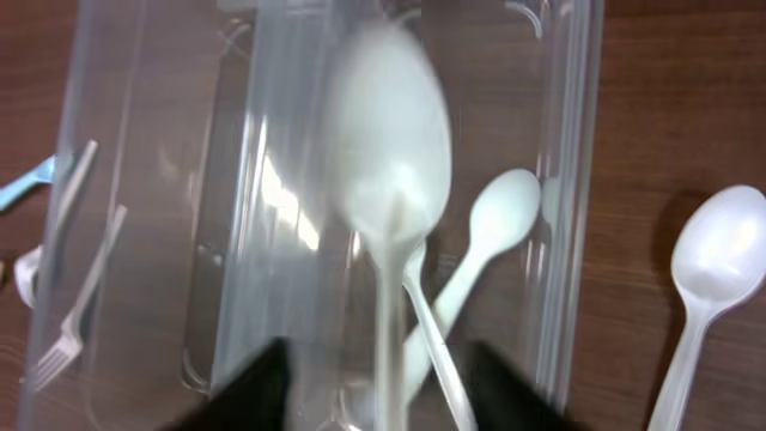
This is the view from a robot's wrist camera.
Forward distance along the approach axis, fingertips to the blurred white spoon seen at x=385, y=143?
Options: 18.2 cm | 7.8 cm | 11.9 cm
18.2 cm
